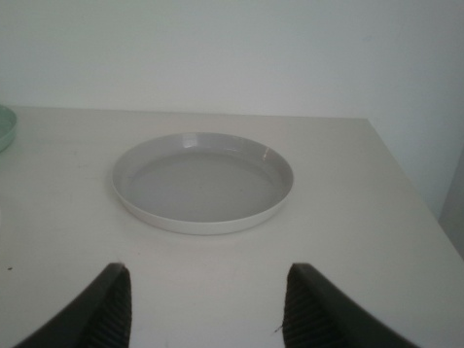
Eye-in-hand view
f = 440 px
- distance from fingertips to the grey-blue bowl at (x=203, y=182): 35.2 centimetres
